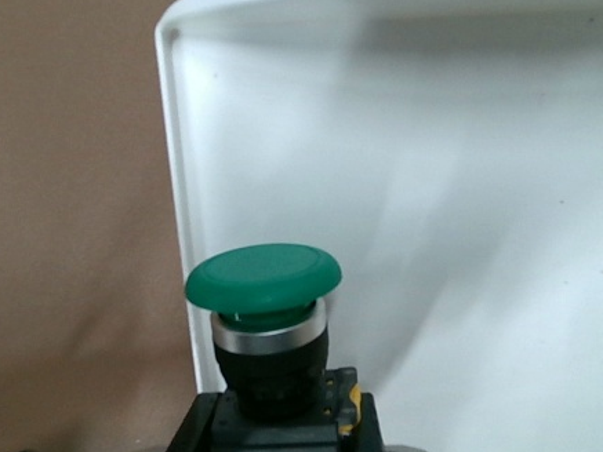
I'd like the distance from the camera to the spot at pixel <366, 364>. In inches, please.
Approx. 8.5 inches
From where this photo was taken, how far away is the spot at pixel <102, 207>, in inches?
Approx. 10.1 inches
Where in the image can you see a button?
<264, 324>
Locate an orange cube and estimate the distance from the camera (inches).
I can't answer that: there isn't an orange cube in the photo.
